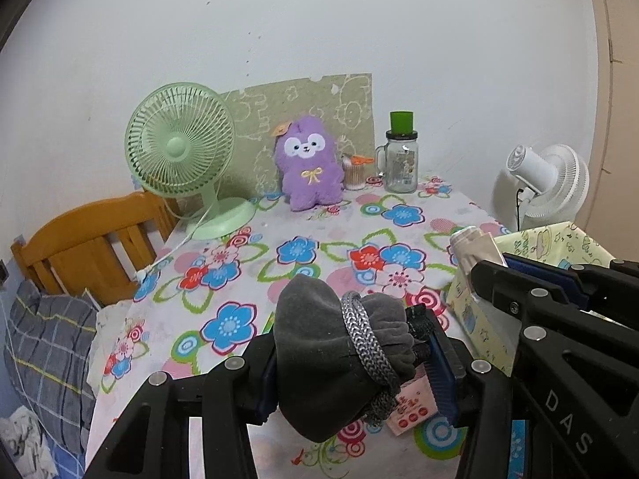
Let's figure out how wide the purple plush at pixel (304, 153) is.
Approx. 12.5 cm
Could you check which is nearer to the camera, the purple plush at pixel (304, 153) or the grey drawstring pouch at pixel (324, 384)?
The grey drawstring pouch
